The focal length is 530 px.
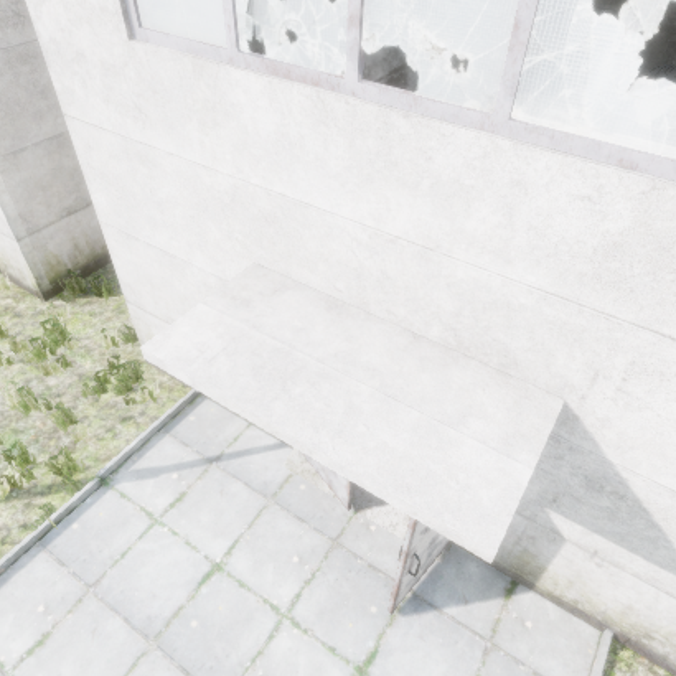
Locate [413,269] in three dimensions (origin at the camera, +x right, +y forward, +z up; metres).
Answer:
(0.61, 4.30, 0.56)

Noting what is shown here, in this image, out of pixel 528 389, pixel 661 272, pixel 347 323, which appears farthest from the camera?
pixel 347 323

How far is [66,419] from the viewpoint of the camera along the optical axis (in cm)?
749

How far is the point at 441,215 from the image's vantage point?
3855mm

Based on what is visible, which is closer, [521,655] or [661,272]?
[661,272]

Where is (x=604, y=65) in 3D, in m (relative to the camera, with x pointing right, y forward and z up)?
(8.33, 16.47, 8.54)

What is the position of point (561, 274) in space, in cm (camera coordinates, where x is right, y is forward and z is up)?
(153, 360, 43)

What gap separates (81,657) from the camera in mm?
5510

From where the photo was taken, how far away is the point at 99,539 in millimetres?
6409

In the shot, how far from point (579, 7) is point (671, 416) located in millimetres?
16909

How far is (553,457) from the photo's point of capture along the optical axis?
465 cm

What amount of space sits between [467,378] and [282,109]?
8.51 feet

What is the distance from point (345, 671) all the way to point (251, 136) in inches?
209

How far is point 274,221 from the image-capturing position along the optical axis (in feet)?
16.1

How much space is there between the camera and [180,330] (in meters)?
4.67

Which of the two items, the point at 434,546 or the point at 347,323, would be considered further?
the point at 434,546

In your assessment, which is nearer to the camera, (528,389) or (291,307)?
(528,389)

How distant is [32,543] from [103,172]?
4449 mm

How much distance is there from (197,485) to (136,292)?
2.76 meters

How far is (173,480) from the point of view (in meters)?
7.00

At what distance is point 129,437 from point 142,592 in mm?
2224

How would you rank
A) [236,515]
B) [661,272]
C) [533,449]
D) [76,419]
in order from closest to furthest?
[661,272], [533,449], [236,515], [76,419]

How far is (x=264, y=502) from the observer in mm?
6812
